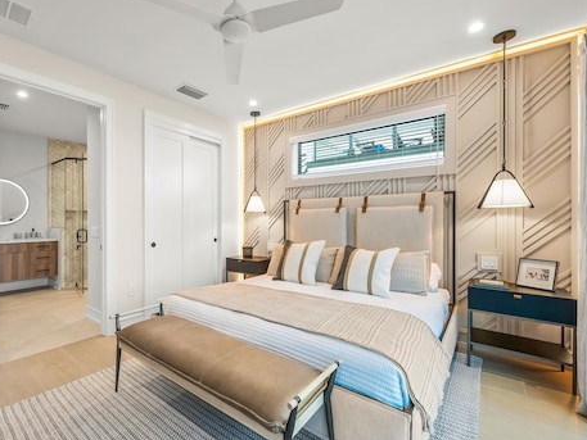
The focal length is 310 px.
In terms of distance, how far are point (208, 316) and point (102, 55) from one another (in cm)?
261

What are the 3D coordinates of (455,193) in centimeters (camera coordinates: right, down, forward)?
(155, -26, 337)

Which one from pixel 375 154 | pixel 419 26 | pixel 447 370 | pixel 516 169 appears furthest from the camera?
pixel 375 154

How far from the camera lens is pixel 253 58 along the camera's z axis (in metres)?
2.91

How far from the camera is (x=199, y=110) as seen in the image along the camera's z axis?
413cm

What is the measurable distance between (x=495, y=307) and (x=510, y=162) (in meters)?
1.35

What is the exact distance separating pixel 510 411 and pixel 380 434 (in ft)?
4.26

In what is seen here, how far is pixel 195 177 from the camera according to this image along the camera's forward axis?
4137 millimetres

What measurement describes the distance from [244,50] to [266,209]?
7.53 feet

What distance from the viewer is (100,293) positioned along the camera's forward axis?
324cm

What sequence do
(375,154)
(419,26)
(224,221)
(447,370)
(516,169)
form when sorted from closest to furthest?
(447,370), (419,26), (516,169), (375,154), (224,221)

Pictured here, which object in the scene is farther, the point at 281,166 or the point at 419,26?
the point at 281,166

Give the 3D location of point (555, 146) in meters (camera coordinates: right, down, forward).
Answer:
(2.16, -0.62, 3.02)

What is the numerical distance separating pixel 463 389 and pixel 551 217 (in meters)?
1.68

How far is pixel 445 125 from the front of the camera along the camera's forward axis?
3.44 m

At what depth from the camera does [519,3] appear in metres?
2.48

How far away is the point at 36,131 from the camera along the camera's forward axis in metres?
4.69

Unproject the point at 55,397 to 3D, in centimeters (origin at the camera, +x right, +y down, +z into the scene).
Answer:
(-167, 124, 189)

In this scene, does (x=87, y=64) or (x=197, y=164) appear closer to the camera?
(x=87, y=64)

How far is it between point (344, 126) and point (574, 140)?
201cm

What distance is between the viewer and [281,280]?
10.5 ft

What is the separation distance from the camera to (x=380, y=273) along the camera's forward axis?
9.05 ft
